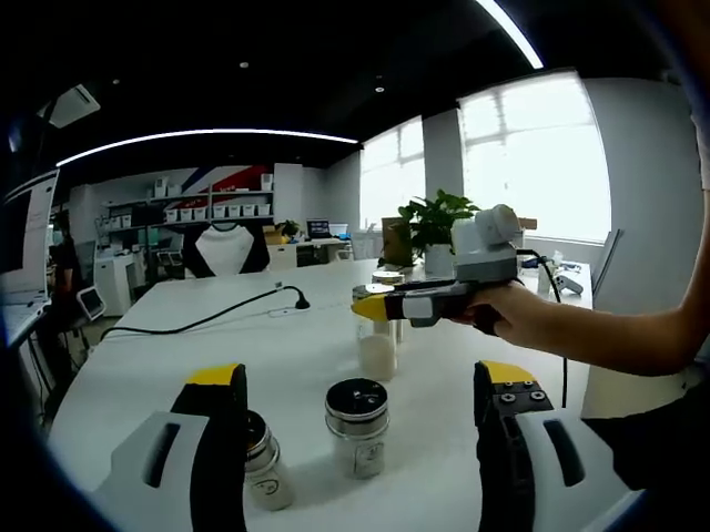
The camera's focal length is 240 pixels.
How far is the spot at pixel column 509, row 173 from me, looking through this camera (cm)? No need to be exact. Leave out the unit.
197
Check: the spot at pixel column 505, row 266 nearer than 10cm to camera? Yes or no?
No.
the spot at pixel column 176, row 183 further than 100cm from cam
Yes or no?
Yes.
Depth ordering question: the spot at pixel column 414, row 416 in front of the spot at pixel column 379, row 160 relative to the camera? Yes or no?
Yes.
